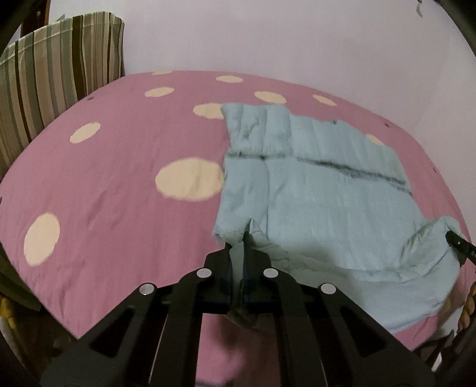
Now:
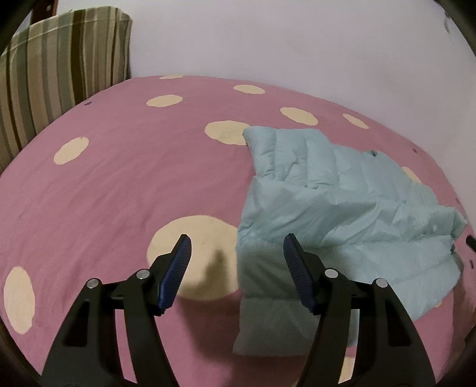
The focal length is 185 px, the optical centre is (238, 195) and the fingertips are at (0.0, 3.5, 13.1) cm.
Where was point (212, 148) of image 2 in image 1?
[198, 122]
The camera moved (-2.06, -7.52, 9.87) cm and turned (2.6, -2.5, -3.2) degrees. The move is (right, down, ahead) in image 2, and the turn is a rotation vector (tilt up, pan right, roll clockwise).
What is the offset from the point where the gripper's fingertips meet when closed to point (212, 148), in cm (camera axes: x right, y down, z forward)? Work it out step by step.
Match in image 1: (198, 122)
Lens distortion: too large to triangulate
Depth by eye ≈ 30.1 cm
Right of the camera ≈ -4.3 cm
Down from the camera ≈ -7.8 cm
Offset = (right, down, depth) − fingertips = (-4.3, -7.8, 30.1) − (0.0, 3.5, 13.1) = (-4.3, -11.3, 17.0) cm
If I closed now, would that point be between the fingertips? no
